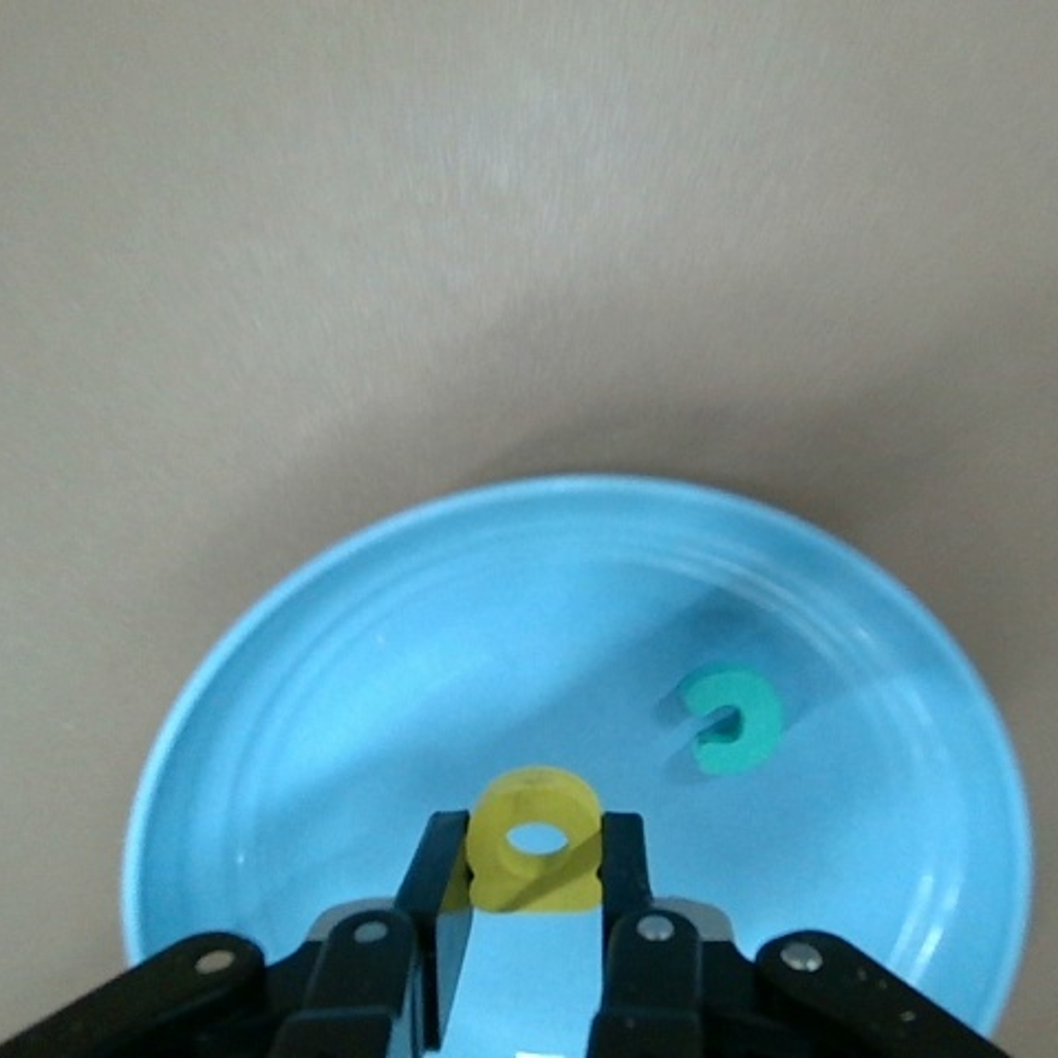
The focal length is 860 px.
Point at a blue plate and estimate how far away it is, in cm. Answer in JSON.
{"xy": [499, 629], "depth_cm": 19.4}
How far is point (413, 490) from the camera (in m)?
0.191
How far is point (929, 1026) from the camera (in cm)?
9.5
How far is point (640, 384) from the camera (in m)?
0.188
